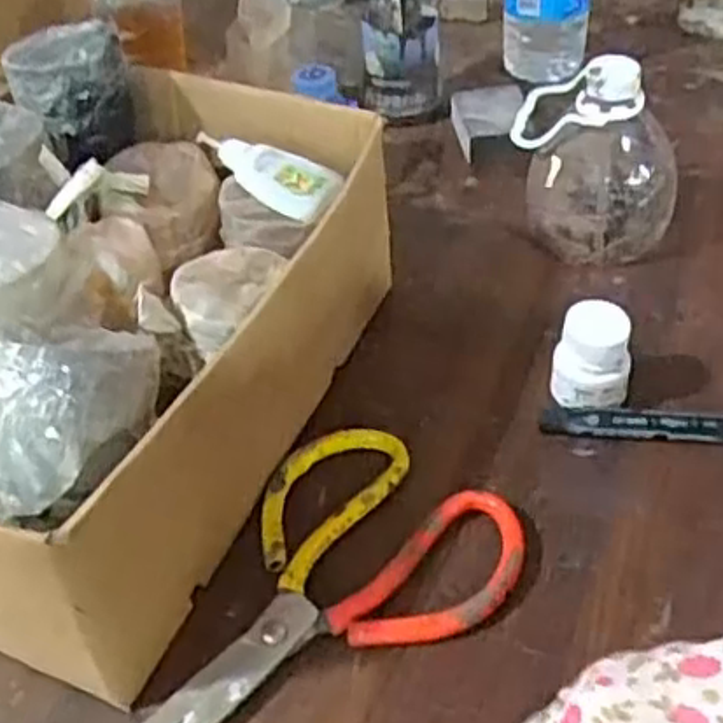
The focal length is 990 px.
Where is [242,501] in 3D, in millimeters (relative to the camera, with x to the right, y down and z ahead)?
(-58, 68, 484)

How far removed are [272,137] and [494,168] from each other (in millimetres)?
209

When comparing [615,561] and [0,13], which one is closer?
[615,561]

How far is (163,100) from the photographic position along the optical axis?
1.961 feet

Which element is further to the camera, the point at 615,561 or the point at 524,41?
the point at 524,41

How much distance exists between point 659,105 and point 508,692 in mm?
500

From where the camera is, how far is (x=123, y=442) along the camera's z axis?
400 millimetres

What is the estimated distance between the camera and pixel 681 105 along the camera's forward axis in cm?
75.3

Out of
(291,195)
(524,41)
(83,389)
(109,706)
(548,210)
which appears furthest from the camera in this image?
(524,41)

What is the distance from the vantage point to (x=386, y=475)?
51.2 cm

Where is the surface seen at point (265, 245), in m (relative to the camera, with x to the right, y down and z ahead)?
(-0.052, -0.062, 0.527)

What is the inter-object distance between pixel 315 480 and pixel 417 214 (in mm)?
236

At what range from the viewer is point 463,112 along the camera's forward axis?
28.87 inches

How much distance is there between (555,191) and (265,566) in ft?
0.963

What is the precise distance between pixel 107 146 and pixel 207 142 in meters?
0.066

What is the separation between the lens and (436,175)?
0.720m

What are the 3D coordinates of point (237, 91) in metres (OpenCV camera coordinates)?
(-0.073, -0.158, 0.568)

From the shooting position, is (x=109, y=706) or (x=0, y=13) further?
(x=0, y=13)

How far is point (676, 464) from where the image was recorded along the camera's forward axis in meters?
0.523

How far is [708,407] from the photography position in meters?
0.547

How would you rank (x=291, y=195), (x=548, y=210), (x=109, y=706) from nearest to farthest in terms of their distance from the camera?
(x=109, y=706)
(x=291, y=195)
(x=548, y=210)

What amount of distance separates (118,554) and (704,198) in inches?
18.44

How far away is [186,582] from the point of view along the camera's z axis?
0.463 m
